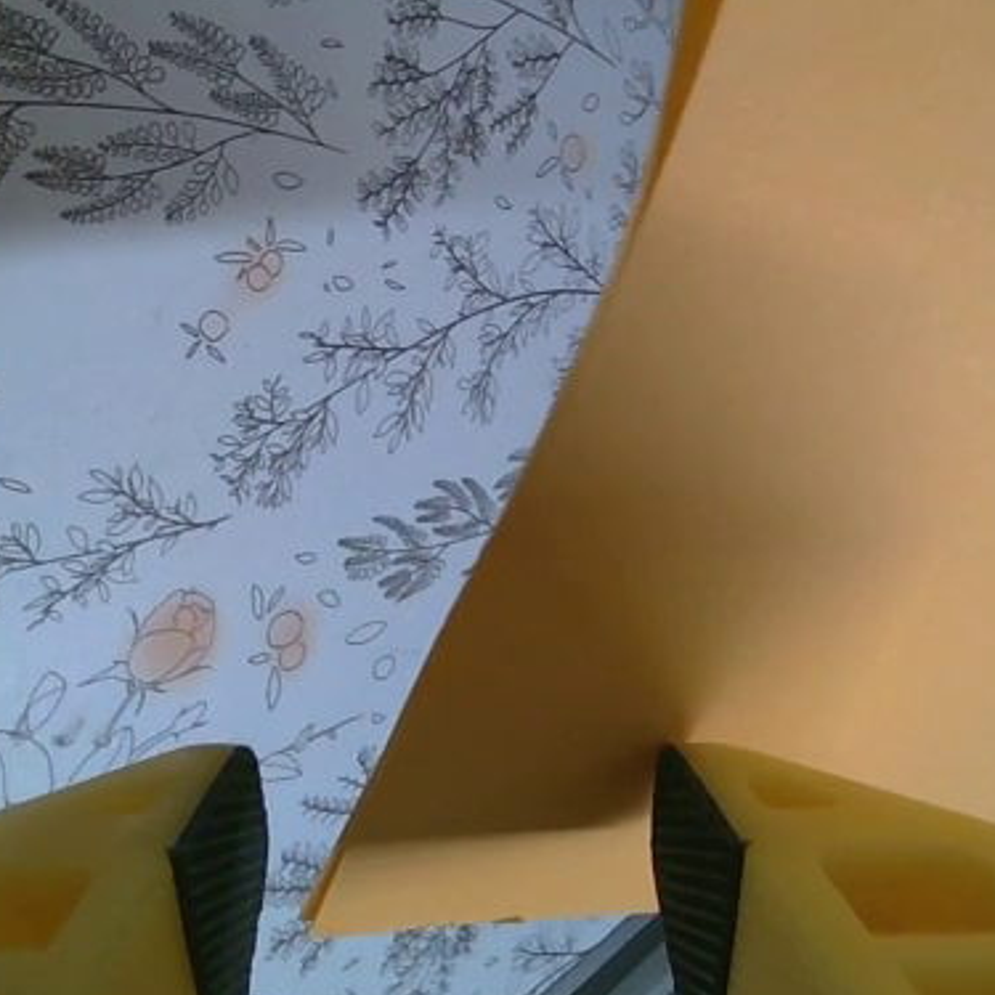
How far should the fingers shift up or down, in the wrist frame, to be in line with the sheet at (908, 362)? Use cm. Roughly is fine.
The TCP, moving up or down in the tool frame to center on the sheet at (908, 362), needs to go 4 centimeters up.
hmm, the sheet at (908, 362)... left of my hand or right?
From the hand's current position, the sheet at (908, 362) is to the right.
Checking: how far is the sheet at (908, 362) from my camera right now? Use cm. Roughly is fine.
From the viewpoint of this photo, the sheet at (908, 362) is 7 centimeters away.
